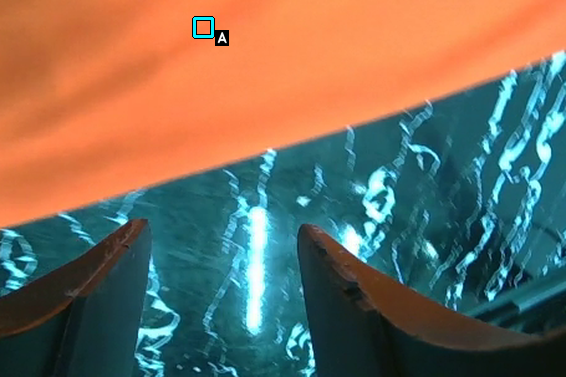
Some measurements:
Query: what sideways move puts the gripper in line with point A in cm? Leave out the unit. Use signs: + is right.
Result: -0.9
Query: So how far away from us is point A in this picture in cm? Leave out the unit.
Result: 19.2
